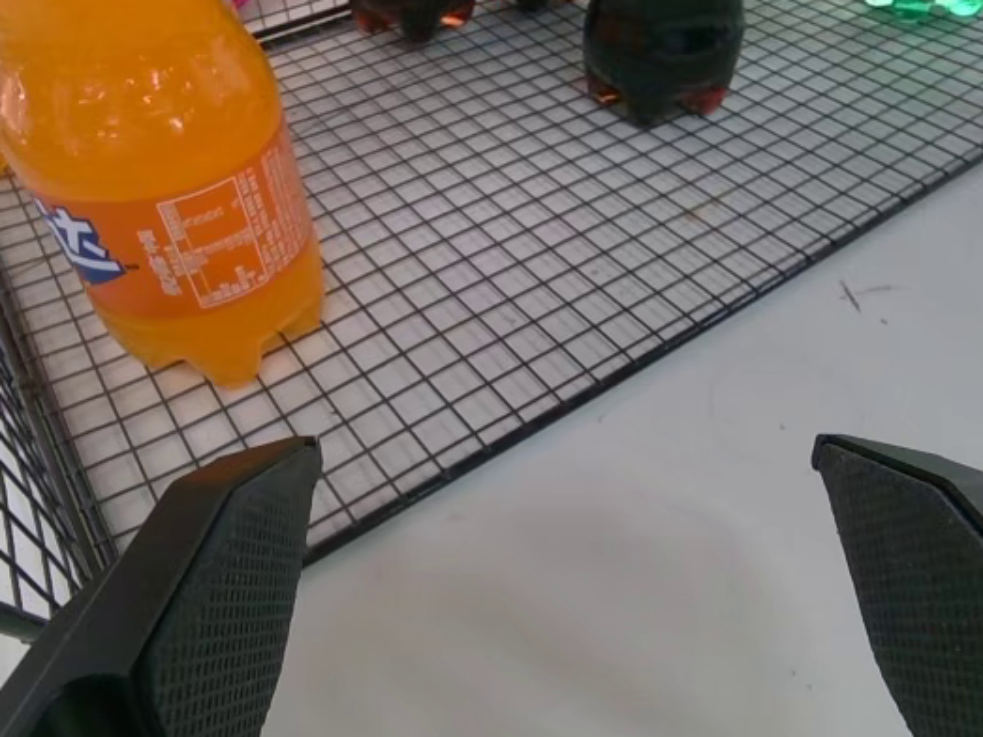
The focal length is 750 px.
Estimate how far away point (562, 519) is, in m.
0.180
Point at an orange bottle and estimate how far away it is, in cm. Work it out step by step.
Position in the image: (164, 160)
Endpoints: (25, 183), (268, 60)
Size in pixels = √((268 − 25)² + (183 − 60)²) = 272 px
Actual size ≈ 6.1 cm
Depth = focal length × actual size ÷ size in pixels = 750 × 6.1 ÷ 272 = 16.8 cm
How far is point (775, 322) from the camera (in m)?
0.221
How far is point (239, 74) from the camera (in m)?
0.167
